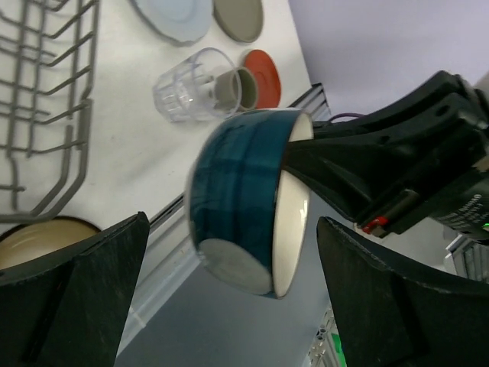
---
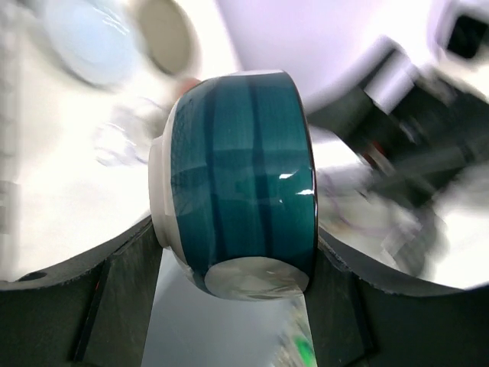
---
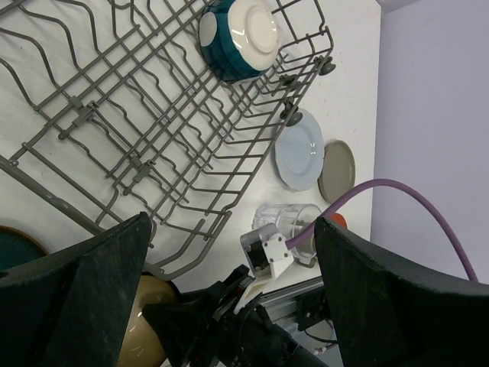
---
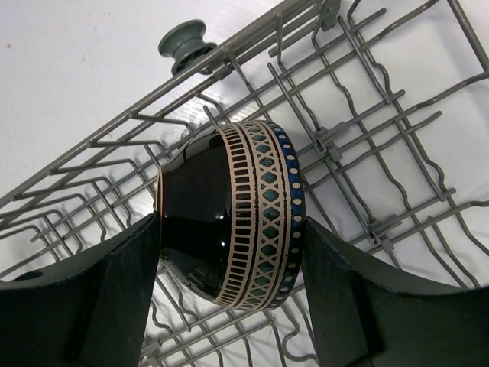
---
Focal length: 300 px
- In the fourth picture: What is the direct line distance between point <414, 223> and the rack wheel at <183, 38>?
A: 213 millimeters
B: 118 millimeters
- A: 213 millimeters
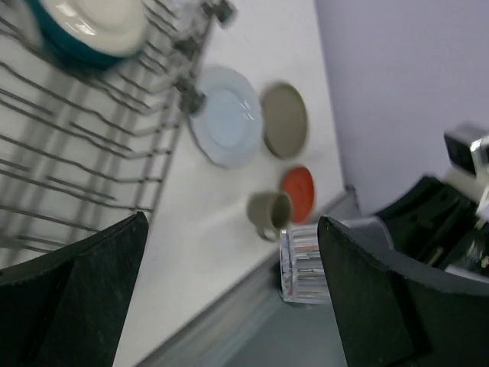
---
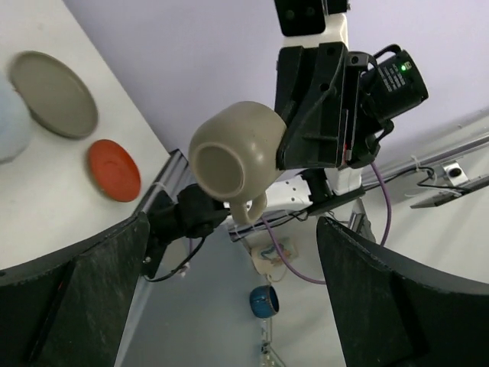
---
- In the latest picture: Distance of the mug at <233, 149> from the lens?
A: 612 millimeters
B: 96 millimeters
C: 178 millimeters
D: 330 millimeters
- C: 178 millimeters
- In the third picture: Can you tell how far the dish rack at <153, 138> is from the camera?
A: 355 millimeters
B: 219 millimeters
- A: 355 millimeters
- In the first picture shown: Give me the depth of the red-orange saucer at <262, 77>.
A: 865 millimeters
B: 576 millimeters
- B: 576 millimeters
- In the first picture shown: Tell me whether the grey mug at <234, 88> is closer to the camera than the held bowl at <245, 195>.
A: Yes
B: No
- B: No
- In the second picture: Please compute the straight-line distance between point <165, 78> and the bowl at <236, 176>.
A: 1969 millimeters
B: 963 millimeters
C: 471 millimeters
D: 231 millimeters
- C: 471 millimeters
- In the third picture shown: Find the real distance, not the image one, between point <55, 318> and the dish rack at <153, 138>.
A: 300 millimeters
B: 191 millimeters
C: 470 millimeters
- A: 300 millimeters
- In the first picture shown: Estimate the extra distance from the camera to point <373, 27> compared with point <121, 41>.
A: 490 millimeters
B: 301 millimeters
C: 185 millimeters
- B: 301 millimeters
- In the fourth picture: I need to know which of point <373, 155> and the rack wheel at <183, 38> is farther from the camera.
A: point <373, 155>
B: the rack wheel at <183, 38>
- A: point <373, 155>
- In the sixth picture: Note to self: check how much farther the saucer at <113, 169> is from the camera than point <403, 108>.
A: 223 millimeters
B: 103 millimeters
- A: 223 millimeters
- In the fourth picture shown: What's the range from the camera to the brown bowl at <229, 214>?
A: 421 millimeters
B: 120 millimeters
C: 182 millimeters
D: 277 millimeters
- B: 120 millimeters
